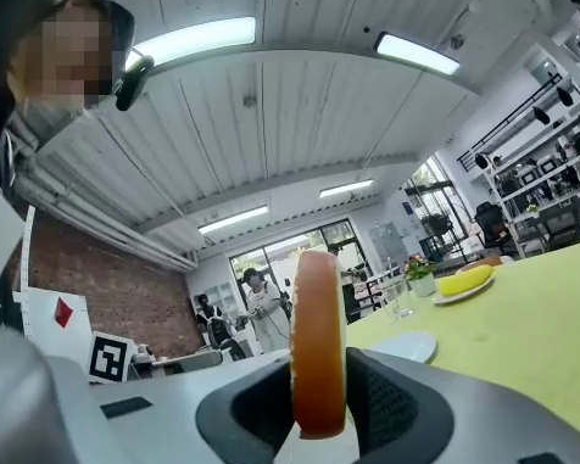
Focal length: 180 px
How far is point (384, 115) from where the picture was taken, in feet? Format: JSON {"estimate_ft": 7.6}
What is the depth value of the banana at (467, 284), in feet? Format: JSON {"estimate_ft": 1.1}
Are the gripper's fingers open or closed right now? Closed around an orange object.
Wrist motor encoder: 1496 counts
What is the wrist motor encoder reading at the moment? 1496 counts
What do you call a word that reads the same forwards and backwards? A word that reads the same both ways is called a palindrome.
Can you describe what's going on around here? This is a bright, high-ceilinged workspace with long ceiling lights, large windows and shelves on the right. In front, dark gripper fingers hold an orange object beside a yellow-green tabletop with a plate, a glass and some flowers. A person in a cap stands farther back.
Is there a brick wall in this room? Yes, on the left.
